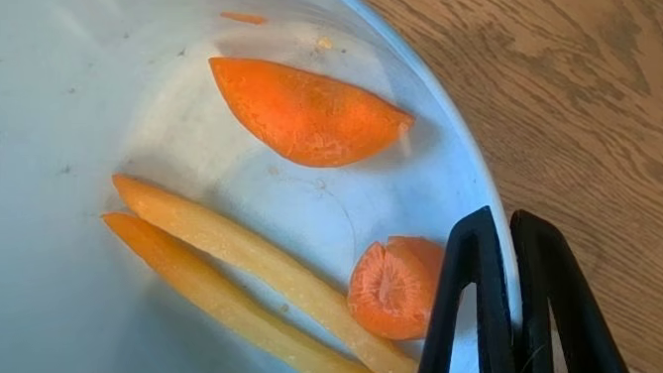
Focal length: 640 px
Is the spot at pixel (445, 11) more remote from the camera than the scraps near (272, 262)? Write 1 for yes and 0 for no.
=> 1
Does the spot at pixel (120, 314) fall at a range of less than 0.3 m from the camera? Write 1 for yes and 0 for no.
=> 1
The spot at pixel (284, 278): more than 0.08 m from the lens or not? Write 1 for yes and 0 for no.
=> 1
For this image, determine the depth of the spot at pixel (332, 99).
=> 0.141 m
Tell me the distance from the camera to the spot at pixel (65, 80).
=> 0.145 m
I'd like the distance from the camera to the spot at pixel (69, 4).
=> 0.129 m
